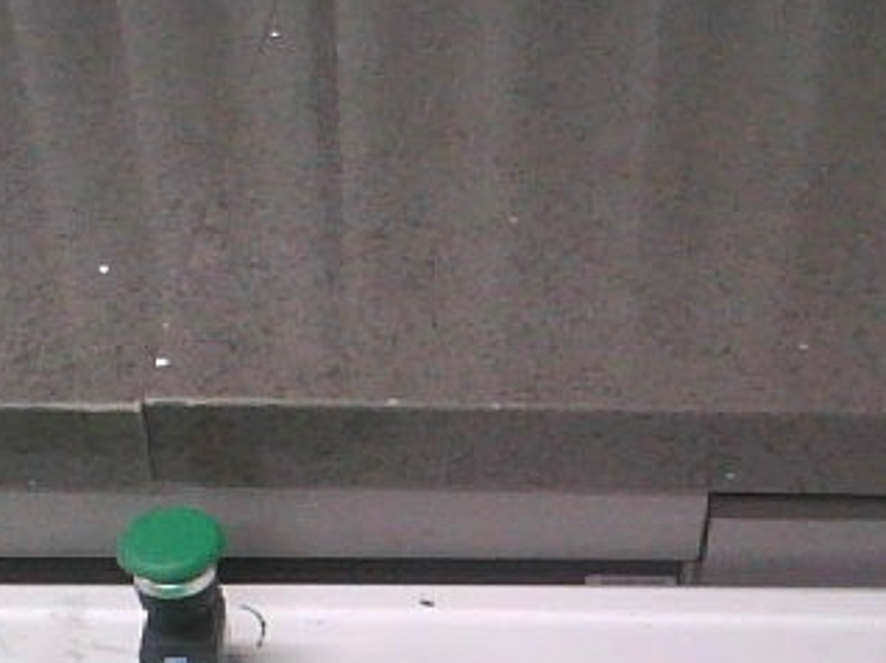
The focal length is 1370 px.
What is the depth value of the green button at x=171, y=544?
~48.9 centimetres
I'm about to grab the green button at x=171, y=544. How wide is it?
~3.6 centimetres
